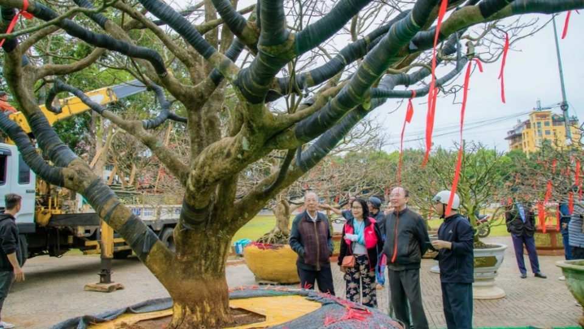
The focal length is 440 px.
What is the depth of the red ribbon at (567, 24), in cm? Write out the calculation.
Edges: (578, 10), (561, 39)
True size ~ 16.7 cm
Size in the image = sqrt((578 - 561)**2 + (39 - 10)**2) = 34 px
Distance = focal length * true size / size in the image = 440 * 16.7 / 34 = 216.1 cm
